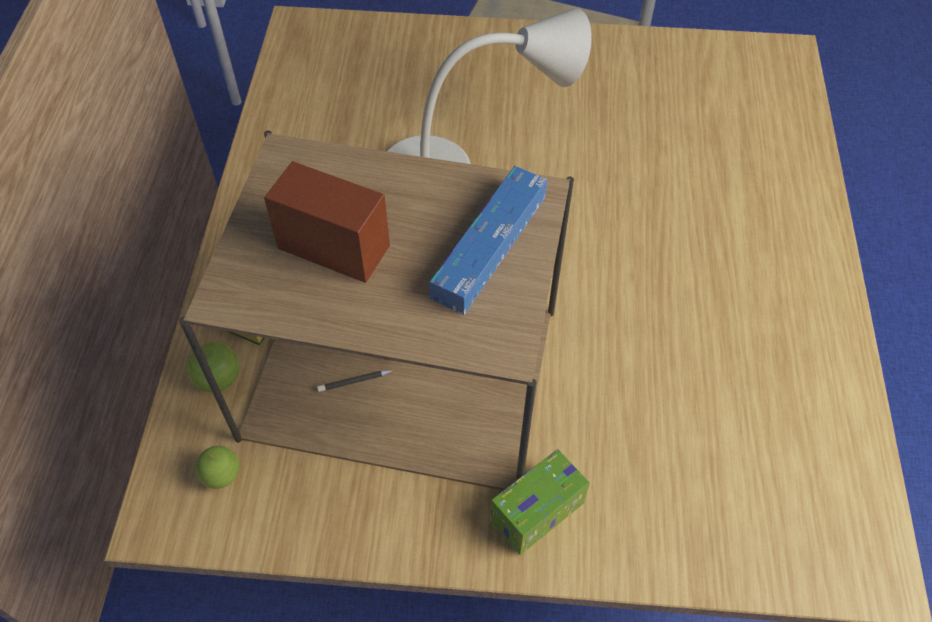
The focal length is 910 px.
[request] I'm trying to figure out if the pen located at 352,380 or the box located at 488,240 is closer to the camera. Which?
[reply] box
[request] Please report the distance between the lens and the point at 482,272. Measure in m. No need to be exact. Just the number.
[reply] 1.1
[request] What's the distance to the point at 384,82 from the camera position? Measure in m. No need to be exact. Just the number.
[reply] 1.8
[request] Estimate how far the point at 349,354 lies from the point at 384,82 in the physical scene. Measure in m. No need to be exact. Just the number.
[reply] 0.6
[request] How much distance separates the camera from the point at 521,478? Measure in m. No need to be exact. Just the number.
[reply] 1.2
[request] Let me know whether the point at 349,354 is farther from the camera than 2 m.
[reply] No.
